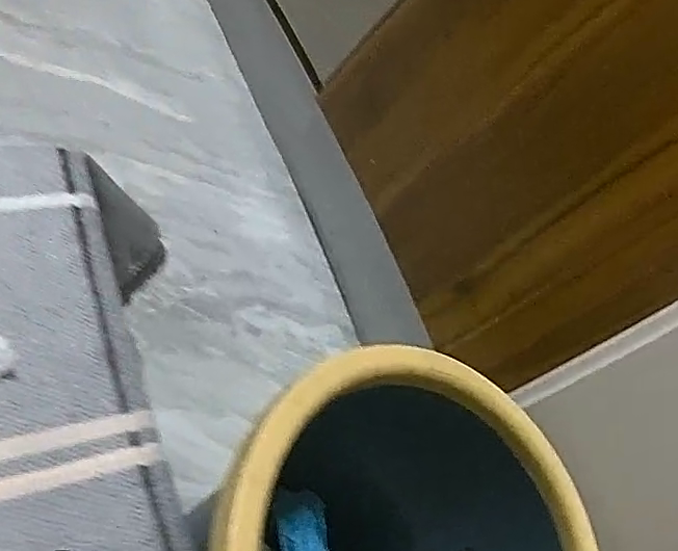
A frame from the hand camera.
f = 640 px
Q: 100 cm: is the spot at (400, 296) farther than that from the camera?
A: No.
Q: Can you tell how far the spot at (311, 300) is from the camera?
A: 70.2 cm.
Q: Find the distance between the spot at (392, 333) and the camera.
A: 66.6 cm.
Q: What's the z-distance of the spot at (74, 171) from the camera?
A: 30.3 cm.
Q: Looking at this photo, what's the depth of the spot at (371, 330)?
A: 69.0 cm.
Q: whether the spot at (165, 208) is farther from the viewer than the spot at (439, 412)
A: Yes.
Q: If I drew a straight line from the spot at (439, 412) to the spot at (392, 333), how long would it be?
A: 31.0 cm.
